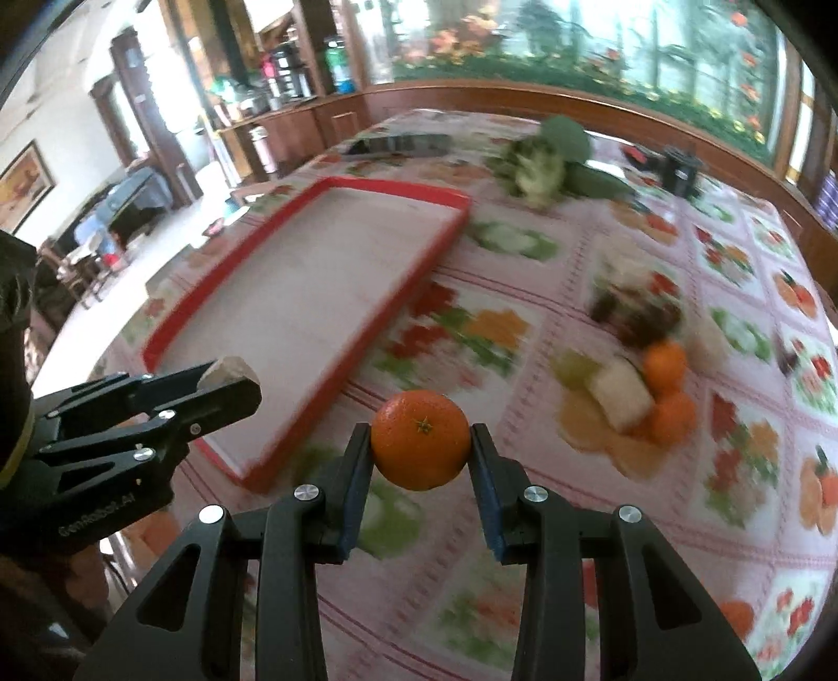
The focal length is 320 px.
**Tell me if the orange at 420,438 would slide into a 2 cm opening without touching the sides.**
no

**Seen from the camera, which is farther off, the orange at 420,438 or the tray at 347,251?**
the tray

